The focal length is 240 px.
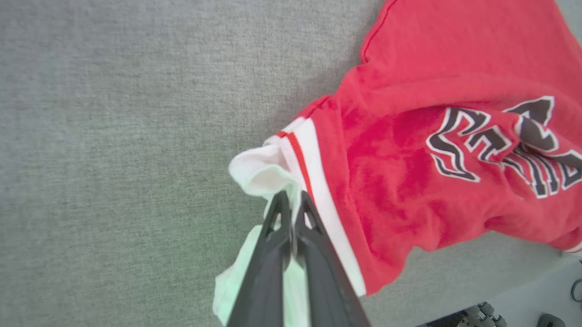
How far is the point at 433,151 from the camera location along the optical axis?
14.1cm

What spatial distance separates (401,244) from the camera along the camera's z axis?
0.420ft

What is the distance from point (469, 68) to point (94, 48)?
210mm

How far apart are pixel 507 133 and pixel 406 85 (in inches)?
3.43

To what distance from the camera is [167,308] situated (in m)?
0.122

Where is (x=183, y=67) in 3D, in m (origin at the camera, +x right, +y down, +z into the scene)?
(-0.051, -0.046, 0.113)

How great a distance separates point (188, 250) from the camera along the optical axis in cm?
12.1

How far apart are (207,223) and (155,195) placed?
28 millimetres

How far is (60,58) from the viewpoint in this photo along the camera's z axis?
101 millimetres

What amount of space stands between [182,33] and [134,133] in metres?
0.053

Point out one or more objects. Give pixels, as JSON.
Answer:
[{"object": "floor", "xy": [531, 296]}]

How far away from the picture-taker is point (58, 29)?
0.101 m

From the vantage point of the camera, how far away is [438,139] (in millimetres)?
145

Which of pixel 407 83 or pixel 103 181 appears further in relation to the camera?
pixel 407 83

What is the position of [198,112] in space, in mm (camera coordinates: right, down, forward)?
(-45, -25, 116)

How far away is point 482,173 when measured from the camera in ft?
0.477

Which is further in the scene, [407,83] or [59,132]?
[407,83]
